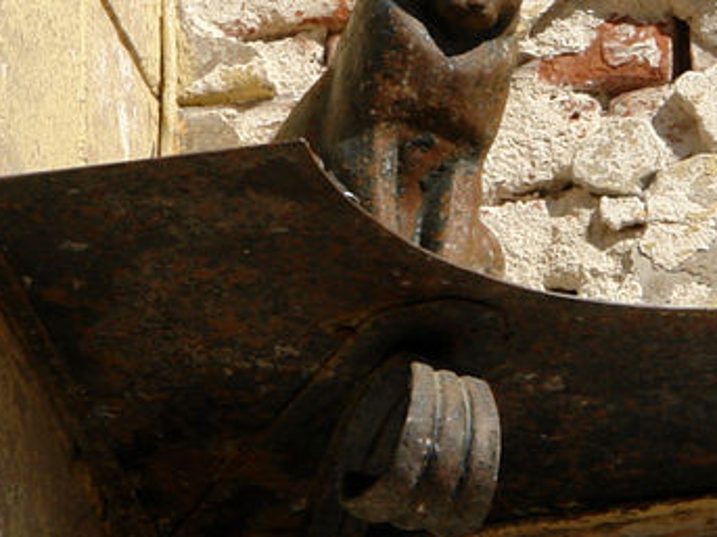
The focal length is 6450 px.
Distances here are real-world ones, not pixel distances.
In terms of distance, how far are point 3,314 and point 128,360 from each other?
7.2 inches

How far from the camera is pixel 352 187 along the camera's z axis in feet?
20.7

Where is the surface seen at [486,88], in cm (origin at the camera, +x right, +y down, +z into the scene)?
(13, -18, 634)

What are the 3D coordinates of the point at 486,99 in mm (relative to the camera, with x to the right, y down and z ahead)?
(126, -167, 6351)

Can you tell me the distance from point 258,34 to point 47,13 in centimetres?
88

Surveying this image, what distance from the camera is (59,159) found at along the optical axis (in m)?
6.64

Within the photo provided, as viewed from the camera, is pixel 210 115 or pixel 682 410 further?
pixel 210 115

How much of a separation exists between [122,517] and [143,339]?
1.49 ft

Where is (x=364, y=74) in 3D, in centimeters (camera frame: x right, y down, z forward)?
(1, -19, 633)

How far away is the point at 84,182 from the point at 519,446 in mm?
758

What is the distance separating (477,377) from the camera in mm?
6214

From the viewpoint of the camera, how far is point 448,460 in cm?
590

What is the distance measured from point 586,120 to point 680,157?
15cm

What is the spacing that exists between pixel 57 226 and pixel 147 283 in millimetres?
148

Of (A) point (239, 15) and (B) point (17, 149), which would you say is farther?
(A) point (239, 15)

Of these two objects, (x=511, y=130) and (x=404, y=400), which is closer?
(x=404, y=400)

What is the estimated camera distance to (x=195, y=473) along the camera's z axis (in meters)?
6.62

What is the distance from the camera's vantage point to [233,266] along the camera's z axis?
6052 millimetres

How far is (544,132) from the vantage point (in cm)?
721

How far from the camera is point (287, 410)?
21.0 ft

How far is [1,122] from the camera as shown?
6.31 m
